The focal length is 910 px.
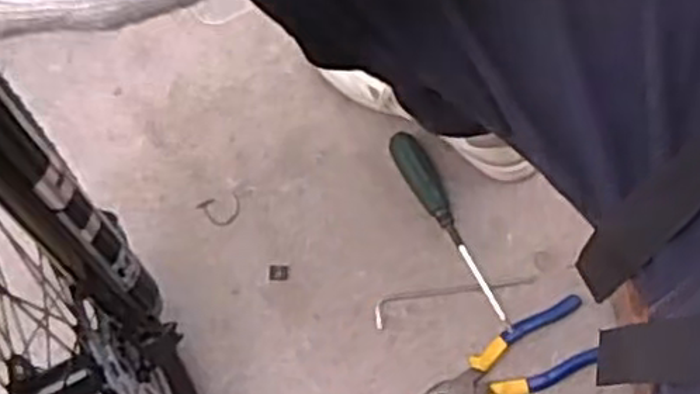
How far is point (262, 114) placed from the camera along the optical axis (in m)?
0.980

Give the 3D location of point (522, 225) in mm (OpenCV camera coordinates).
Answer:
(175, 29, 902)

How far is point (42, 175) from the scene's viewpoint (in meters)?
0.502

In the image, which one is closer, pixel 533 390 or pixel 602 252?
pixel 602 252

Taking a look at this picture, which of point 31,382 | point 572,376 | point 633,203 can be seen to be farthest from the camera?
point 572,376

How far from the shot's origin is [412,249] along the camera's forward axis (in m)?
0.922

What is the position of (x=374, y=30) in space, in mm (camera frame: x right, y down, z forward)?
(15, -90, 496)

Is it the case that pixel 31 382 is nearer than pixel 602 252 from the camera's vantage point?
No

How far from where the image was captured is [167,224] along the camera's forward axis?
0.961m

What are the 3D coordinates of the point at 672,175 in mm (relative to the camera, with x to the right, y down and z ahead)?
(166, -11, 453)

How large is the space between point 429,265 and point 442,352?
9.0 centimetres

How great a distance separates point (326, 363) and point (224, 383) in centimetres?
10.4

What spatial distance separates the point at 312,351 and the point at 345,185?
0.172 m

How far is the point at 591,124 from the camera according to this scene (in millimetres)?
468

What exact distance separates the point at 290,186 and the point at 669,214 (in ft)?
1.792

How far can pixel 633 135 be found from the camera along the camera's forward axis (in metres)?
0.461

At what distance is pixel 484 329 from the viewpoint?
87.7 cm

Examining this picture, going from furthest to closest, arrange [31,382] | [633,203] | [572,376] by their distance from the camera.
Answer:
[572,376] → [31,382] → [633,203]

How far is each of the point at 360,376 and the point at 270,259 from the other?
0.500 feet

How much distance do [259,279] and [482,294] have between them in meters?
0.228

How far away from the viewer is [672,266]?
1.521 feet

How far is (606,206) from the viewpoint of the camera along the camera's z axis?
483 mm
